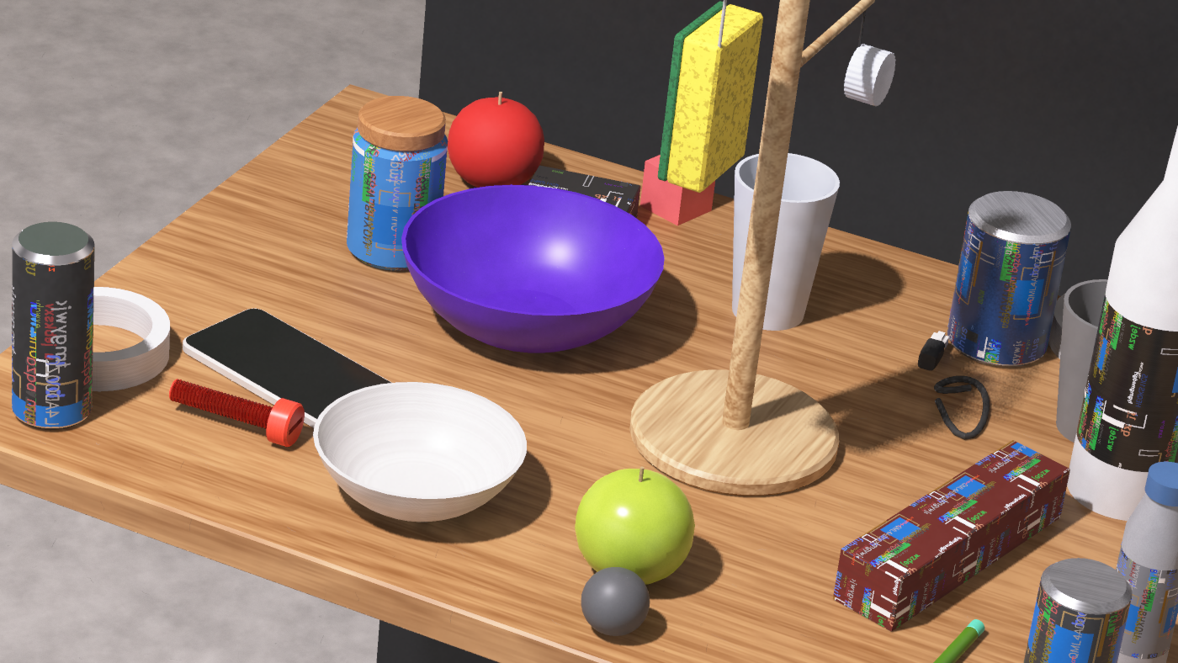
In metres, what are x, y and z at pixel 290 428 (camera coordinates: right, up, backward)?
(-0.199, -0.065, -2.094)

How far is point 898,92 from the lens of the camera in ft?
8.356

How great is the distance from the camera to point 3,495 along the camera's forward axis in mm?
3574

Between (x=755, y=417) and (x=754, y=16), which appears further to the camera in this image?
(x=755, y=417)

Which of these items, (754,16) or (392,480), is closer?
(754,16)

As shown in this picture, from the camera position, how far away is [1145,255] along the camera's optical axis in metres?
2.037

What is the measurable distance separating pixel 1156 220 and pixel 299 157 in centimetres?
73.3

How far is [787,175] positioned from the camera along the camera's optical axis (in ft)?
7.551

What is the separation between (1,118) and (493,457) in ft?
7.948

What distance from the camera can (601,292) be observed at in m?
2.298

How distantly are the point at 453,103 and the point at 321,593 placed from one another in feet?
2.676

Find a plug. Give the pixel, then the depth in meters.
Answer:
(932, 351), 2.269 meters

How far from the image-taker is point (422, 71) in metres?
2.735

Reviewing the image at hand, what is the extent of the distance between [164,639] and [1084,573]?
172.4 centimetres

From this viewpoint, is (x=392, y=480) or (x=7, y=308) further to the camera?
(x=7, y=308)

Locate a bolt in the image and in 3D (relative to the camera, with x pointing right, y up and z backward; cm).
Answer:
(270,418), at (-21.2, -5.8, -209.1)

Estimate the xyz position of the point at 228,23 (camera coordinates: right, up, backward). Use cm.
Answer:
(-53.6, 45.8, -468.0)

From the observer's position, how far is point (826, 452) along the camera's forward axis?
2.138 metres

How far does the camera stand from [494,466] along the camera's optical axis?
2079mm
